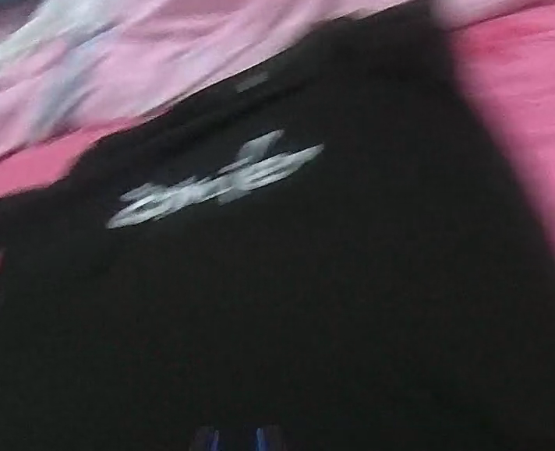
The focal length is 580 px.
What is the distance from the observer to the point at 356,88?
509 millimetres

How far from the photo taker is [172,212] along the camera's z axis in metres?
0.457

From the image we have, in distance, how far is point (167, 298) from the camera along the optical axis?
367 mm

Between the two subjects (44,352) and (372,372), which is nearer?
(372,372)

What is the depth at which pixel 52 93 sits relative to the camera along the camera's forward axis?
2.533ft

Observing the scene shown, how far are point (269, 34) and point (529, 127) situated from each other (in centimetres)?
33.4

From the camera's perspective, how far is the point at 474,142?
37.5 centimetres

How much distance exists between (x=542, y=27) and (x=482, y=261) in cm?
32.5

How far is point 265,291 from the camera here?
333mm

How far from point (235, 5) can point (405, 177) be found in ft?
1.370

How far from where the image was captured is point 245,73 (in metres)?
0.604

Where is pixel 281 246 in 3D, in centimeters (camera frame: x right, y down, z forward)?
(0.3, 1.3, 36.2)

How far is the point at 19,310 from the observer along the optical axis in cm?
43.1

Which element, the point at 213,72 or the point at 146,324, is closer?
the point at 146,324

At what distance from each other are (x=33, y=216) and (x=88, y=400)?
11.13 inches

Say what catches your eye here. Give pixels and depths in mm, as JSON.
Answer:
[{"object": "black T-shirt", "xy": [283, 314], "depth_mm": 312}]

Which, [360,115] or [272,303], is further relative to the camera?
[360,115]

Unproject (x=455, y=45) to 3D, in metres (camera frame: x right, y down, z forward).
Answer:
(0.153, -0.158, 0.472)
